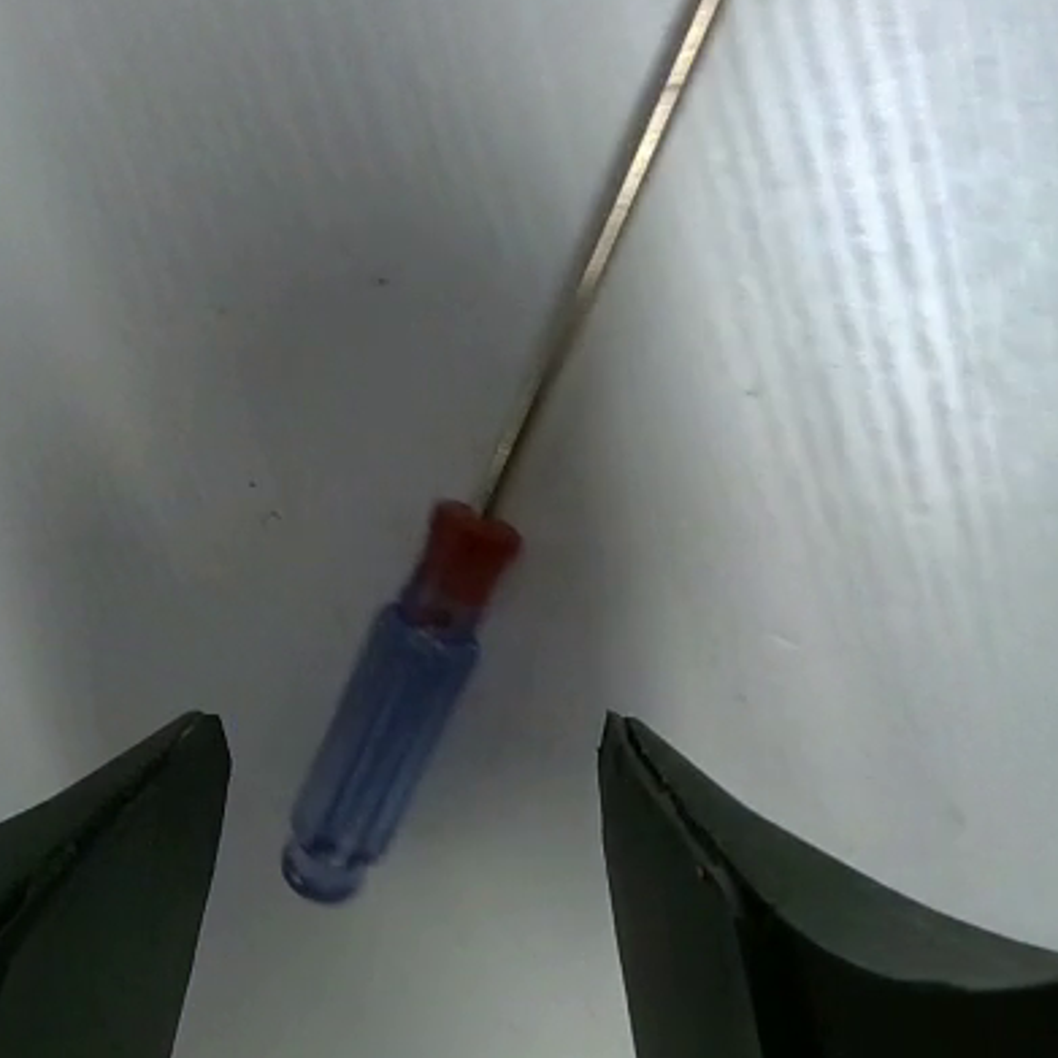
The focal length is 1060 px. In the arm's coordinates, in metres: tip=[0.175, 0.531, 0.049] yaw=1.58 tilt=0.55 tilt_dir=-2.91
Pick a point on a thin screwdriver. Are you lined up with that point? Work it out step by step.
Thin screwdriver: at (382, 750)
Where the gripper would land: (433, 683)
Error right in the image ≈ -0.008 m
Error up in the image ≈ -0.012 m
Image right, in the arm's axes = (cos(yaw), sin(yaw)) = (cos(1.58), sin(1.58)) = (-0.009, 1.000)
Image up, in the arm's axes = (-sin(yaw), cos(yaw)) = (-1.000, -0.009)
Move = error right × image right + error up × image up = -0.008 × (-0.009, 1.000) + (-0.012) × (-1.000, -0.009) = (0.012, -0.008) m
New position = tip + move = (0.175, 0.531) + (0.012, -0.008) = (0.187, 0.523) m
Length of the move = √(0.012² + (-0.008)²) = 0.014 m
Lined up (within 0.02 m)? 0.014 < 0.02, so yes
